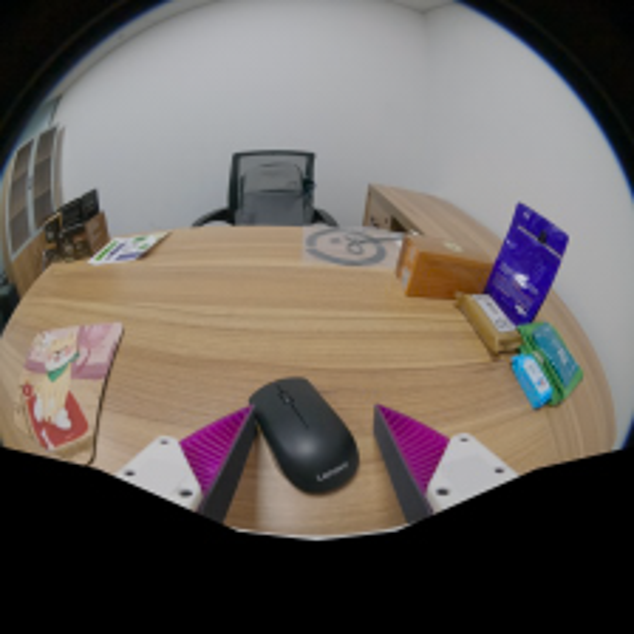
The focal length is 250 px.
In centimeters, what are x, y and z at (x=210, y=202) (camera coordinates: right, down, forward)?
(-74.4, -79.2, 148.6)

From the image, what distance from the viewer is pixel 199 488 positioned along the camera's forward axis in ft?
0.214

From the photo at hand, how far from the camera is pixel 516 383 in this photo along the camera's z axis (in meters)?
0.236

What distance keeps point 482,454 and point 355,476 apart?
0.384ft

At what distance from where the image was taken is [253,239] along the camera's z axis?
468mm

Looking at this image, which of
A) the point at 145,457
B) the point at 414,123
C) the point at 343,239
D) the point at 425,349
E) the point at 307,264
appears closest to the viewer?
the point at 145,457

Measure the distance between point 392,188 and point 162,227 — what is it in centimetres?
164.0

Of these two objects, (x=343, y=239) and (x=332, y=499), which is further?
(x=343, y=239)

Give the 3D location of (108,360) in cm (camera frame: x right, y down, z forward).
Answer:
(-24.5, 5.3, 20.7)

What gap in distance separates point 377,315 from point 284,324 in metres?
0.121

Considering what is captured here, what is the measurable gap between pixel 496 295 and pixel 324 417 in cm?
37.9

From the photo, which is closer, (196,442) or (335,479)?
(196,442)

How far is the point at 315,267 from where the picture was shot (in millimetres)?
398

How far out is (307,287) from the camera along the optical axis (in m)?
0.353

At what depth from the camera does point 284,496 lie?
0.480ft

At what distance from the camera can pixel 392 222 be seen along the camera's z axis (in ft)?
2.843

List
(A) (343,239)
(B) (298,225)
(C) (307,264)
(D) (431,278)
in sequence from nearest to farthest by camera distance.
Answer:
(D) (431,278) → (C) (307,264) → (A) (343,239) → (B) (298,225)

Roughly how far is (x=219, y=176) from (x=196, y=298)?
4.873ft

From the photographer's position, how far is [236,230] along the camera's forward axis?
504 millimetres

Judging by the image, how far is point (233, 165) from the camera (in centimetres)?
102.0

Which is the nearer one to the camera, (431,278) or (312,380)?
(312,380)

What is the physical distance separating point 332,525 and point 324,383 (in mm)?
135

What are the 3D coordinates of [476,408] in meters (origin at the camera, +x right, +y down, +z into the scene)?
(0.172, 0.101, 0.212)
